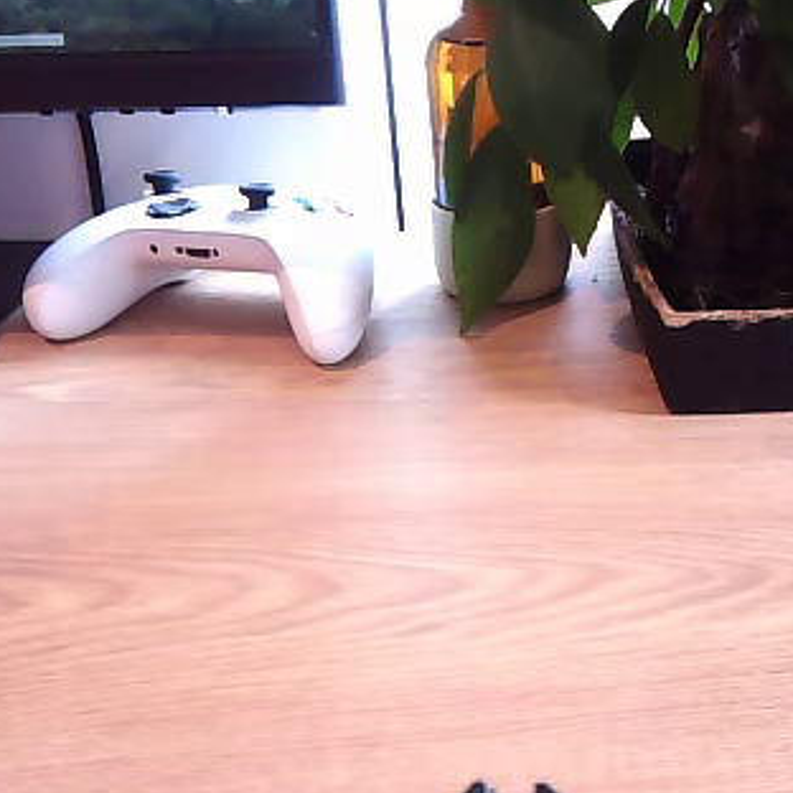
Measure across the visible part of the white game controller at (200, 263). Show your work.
True size ≈ 14.9 cm
Edge pixels: (48, 249), (372, 279)
Size in the image = √((372 − 48)² + (279 − 249)²) = 325 px
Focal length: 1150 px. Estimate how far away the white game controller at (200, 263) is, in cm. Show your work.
Distance from the camera = focal length × true size ÷ size in the image = 1150 × 14.9 ÷ 325 = 52.7 cm
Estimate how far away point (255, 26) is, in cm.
40.2
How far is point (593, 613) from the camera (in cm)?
34.4
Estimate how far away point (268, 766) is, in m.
0.297
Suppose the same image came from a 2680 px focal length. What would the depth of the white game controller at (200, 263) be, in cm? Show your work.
Distance from the camera = focal length × true size ÷ size in the image = 2680 × 14.9 ÷ 325 = 122.9 cm
